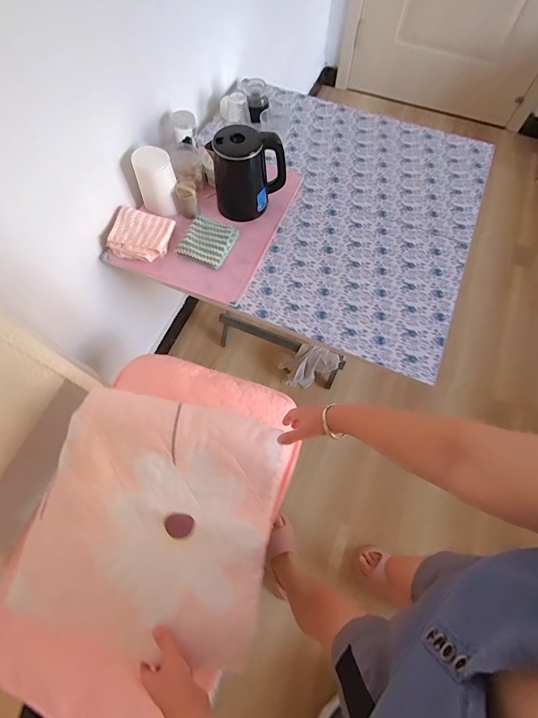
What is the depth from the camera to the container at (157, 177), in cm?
85.7
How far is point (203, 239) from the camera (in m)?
0.834
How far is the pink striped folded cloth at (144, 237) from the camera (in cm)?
83.4
